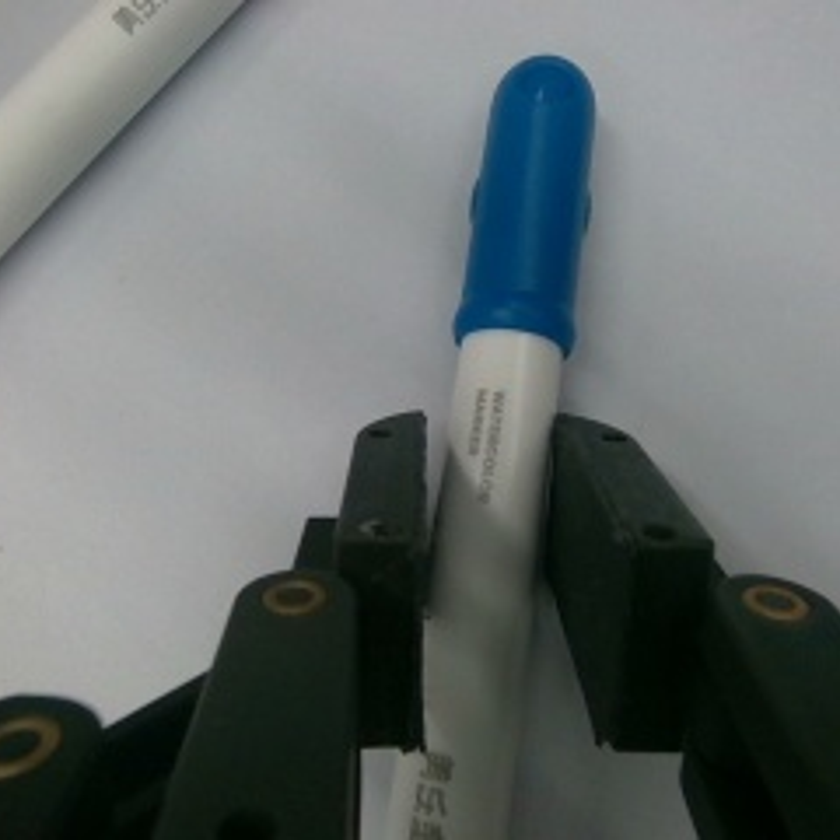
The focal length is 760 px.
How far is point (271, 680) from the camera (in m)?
0.059
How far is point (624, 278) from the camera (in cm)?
11.8
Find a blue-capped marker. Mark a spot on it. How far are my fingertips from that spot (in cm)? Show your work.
Where the fingertips would meet: at (472, 479), depth ≈ 11.2 cm
Blue-capped marker: at (530, 211), depth ≈ 9.3 cm
Forward = object depth − fingertip depth = 9.3 − 11.2 = -1.9 cm
Right of the fingertips ≈ 0.6 cm
Down from the fingertips ≈ -3.4 cm
Distance = √(forward² + right² + down²) = √((-1.9)² + 0.6² + (-3.4)²) = 3.9 cm
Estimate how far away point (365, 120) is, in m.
0.125
